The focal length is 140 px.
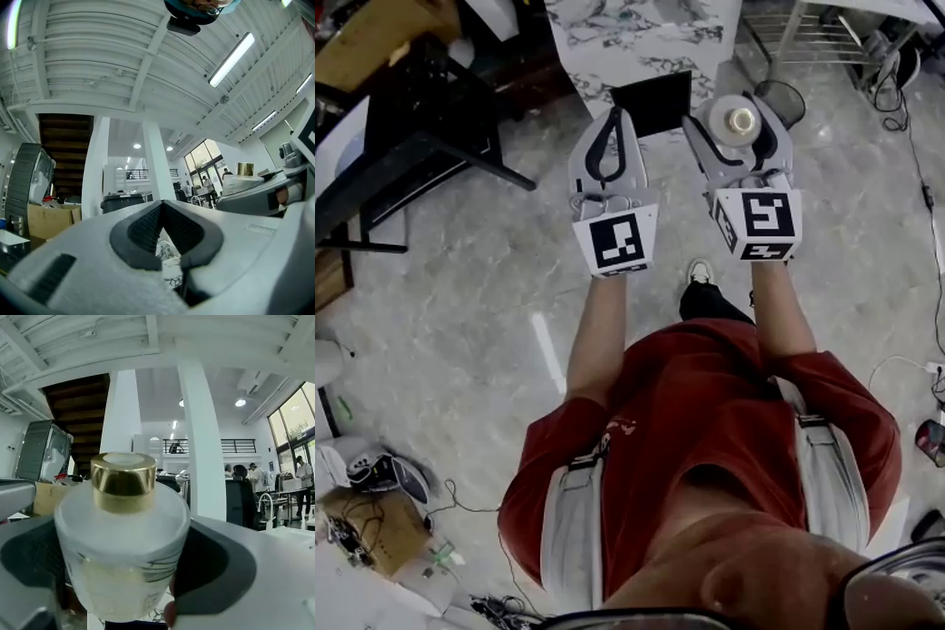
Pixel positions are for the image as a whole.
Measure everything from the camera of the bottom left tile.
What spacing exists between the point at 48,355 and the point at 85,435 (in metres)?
1.596

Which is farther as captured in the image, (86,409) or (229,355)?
(86,409)

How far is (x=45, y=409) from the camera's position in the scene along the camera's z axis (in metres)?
1.999

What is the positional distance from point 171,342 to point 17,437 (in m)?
3.698

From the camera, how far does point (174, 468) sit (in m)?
6.337

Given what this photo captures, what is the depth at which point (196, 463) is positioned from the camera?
101.1 cm

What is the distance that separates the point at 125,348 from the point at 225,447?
6.049m

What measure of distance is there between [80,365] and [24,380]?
3.441 feet

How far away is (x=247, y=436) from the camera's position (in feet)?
19.207

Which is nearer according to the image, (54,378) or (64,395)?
(54,378)

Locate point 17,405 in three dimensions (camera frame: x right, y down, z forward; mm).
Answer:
(-2747, -1267, 1630)

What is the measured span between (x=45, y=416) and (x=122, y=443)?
6.875ft

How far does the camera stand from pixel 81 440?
2424 millimetres

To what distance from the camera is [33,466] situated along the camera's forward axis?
1.260m

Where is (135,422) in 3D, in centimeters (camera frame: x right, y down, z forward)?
(-44.5, -107.0, 280.1)

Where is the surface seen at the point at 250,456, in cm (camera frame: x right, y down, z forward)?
(404.5, -56.3, 562.2)

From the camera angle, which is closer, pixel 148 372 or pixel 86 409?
pixel 86 409

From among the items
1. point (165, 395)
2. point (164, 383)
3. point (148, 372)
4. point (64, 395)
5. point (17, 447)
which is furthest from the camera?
point (165, 395)

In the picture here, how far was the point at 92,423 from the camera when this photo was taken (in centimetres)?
221.5

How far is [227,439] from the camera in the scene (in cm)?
614.0

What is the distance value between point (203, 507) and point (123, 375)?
1.935m

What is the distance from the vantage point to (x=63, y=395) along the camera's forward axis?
5.626 feet

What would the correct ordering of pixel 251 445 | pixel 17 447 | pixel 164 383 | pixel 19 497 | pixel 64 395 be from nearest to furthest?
pixel 19 497
pixel 64 395
pixel 17 447
pixel 164 383
pixel 251 445
